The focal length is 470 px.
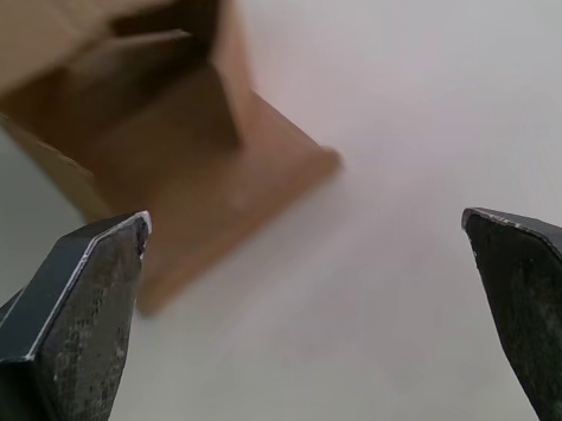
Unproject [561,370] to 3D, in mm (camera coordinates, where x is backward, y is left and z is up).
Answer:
(-69, -42, -24)

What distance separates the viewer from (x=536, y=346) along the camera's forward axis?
0.075 meters

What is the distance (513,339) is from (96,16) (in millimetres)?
176

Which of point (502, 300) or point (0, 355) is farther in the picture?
point (502, 300)

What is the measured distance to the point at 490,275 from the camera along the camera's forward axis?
9.2 centimetres

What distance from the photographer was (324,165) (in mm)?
195

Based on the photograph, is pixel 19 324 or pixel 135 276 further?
pixel 135 276

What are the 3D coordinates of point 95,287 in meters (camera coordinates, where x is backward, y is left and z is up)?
(-0.072, 0.029, -0.012)

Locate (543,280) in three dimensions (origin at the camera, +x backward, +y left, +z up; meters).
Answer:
(-0.073, -0.042, -0.011)

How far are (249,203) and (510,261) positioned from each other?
0.394 ft

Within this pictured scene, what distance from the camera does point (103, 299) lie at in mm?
75

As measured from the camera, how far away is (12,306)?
61 mm

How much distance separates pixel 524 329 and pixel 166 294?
0.135 meters

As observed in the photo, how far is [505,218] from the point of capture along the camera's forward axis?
87mm

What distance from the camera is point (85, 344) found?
0.224 ft

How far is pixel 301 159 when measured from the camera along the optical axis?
196 millimetres

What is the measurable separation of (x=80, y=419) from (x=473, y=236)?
0.267ft

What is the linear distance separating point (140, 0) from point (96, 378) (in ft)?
0.499

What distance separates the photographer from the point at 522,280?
79mm
